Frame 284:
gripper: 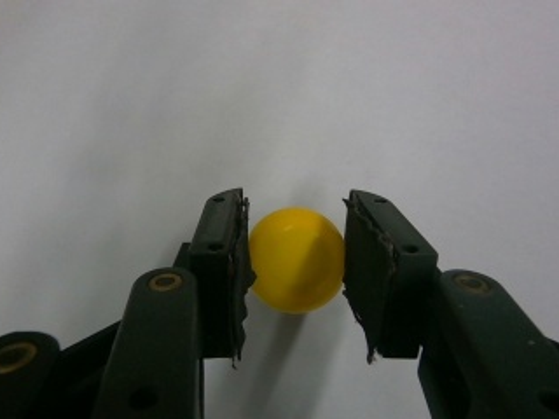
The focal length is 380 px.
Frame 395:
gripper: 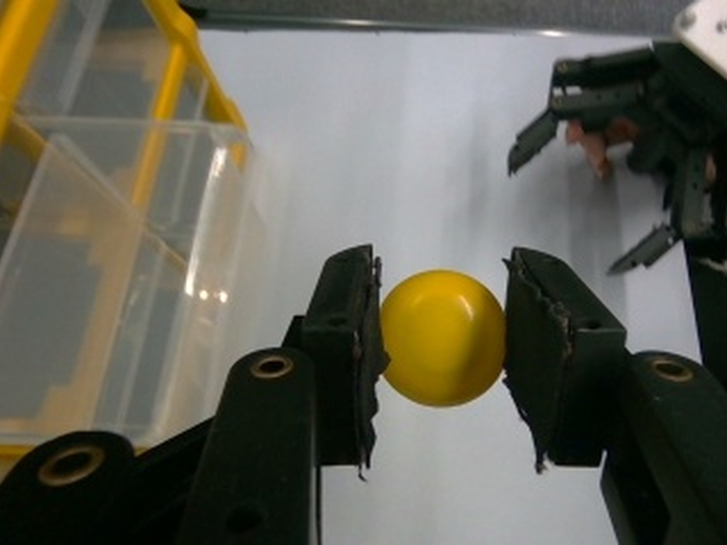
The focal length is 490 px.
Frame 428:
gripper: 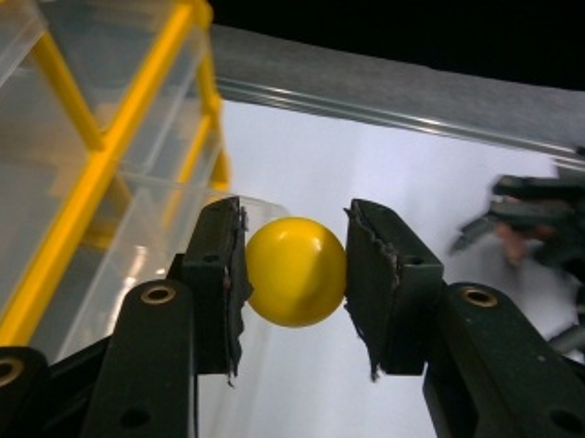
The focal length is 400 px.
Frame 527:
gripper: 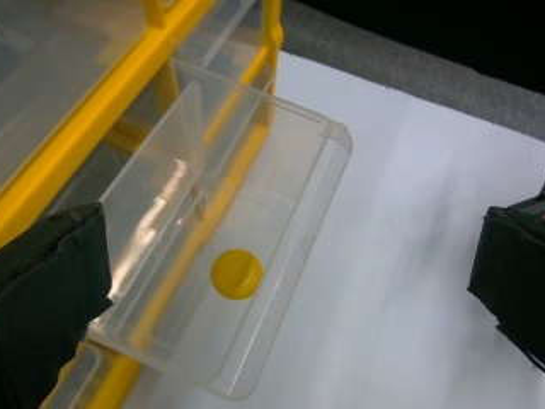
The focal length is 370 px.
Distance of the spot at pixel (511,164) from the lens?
about 0.407 metres
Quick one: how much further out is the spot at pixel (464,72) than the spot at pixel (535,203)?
about 1.055 metres
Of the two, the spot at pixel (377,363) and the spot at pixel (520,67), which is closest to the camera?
the spot at pixel (377,363)
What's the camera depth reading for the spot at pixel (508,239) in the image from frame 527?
about 0.080 metres
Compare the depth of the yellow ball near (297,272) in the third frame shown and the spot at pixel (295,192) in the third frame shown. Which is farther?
the spot at pixel (295,192) in the third frame shown
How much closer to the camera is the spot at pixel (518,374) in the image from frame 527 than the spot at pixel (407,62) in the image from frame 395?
0.134 metres
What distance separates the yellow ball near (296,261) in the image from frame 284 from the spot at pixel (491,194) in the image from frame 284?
about 0.093 metres
